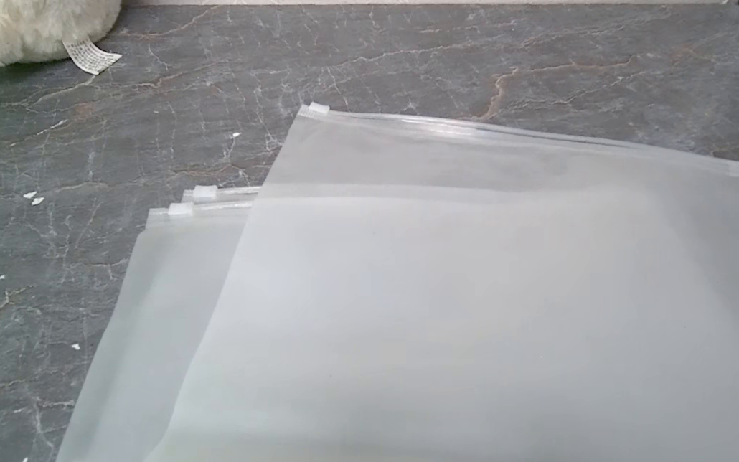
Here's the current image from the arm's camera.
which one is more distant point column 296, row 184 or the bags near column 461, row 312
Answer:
Probably point column 296, row 184.
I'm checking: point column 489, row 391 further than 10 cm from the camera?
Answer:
yep
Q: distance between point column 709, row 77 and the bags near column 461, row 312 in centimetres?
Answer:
Roughly 24.5 cm in a straight line.
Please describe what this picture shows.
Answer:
Several translucent plastic bags with slider closures lie overlapping on a grey, marble-patterned surface, with part of a fluffy cream-coloured object bearing a tag at the upper left.
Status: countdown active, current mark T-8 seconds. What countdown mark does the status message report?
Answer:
The status message reports a countdown mark of T-8 seconds.
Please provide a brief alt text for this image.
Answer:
Frosted slider bags on a grey veined surface
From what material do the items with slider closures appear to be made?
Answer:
Translucent frosted plastic
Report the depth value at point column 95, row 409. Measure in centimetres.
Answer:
Somewhere near 18.1 cm.
